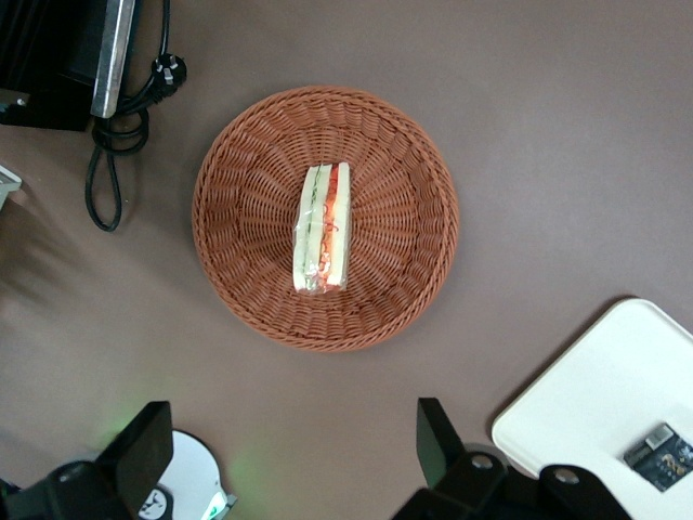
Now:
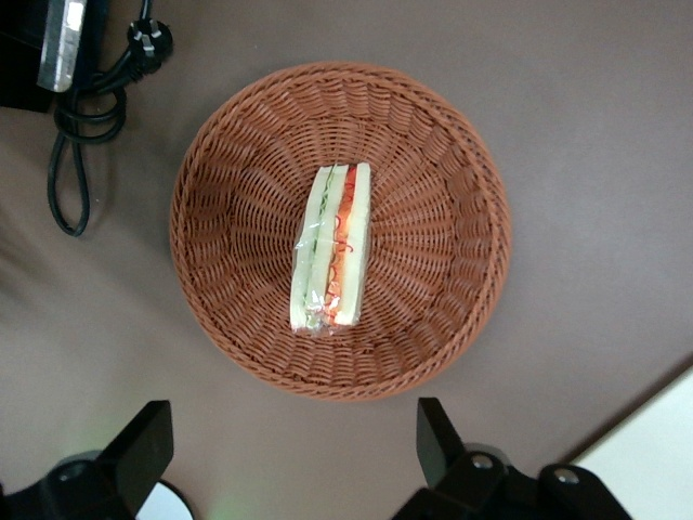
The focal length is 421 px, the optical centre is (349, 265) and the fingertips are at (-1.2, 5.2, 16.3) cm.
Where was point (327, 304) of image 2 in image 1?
[321, 270]
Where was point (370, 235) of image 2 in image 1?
[352, 219]
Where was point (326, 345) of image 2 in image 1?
[320, 309]
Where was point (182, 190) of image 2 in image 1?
[201, 189]
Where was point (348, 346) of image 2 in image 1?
[338, 309]
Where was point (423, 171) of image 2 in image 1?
[391, 167]
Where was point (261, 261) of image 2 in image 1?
[265, 244]
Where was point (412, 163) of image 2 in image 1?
[381, 160]
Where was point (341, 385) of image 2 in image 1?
[334, 338]
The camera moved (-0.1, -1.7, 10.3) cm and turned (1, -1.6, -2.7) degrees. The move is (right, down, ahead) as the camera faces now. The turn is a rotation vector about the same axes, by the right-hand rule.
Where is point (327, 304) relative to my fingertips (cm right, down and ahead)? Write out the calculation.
Same point in image 1: (321, 270)
Lens distortion: small
Corrected for the turn = (321, 270) rotated by (-1, 1.6, 2.7) degrees = (332, 276)
Disparity in y = 276 − 304 = -28 px
Pixels from centre = 276 − 265 = 11 px
Depth = (focal length × move down − pixels from centre × move ahead) / disparity = (421 × (-1.7) − 11 × 10.3) / (-28) = (-715.7 − 113.3) / (-28) = -829 / (-28) = 29.6 cm
Right of the camera = (x − centre x) × depth / focal length = (327 − 349) × 29.6 / 421 = -1.5 cm
Down from the camera = (y − centre y) × depth / focal length = (304 − 265) × 29.6 / 421 = 2.7 cm
From the fingertips = (right, down, depth) − fingertips = (-1.5, 2.7, 29.6) − (-1.2, 5.2, 16.3) = (-0.3, -2.5, 13.3) cm
Is that point where the fingertips would close? no
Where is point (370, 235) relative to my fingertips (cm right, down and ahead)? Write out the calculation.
Same point in image 1: (352, 219)
Lens distortion: small
Corrected for the turn = (352, 219) rotated by (-1, 1.6, 2.7) degrees = (366, 227)
Disparity in y = 227 − 235 = -8 px, too small to triangulate
Depth ≈ 38.1 cm
Right of the camera = (x − centre x) × depth / focal length = (370 − 349) × 38.1 / 421 = 1.9 cm
Down from the camera = (y − centre y) × depth / focal length = (235 − 265) × 38.1 / 421 = -2.7 cm
From the fingertips = (right, down, depth) − fingertips = (1.9, -2.7, 38.1) − (-1.2, 5.2, 16.3) = (3.1, -7.9, 21.8) cm
Is that point where the fingertips would close? no
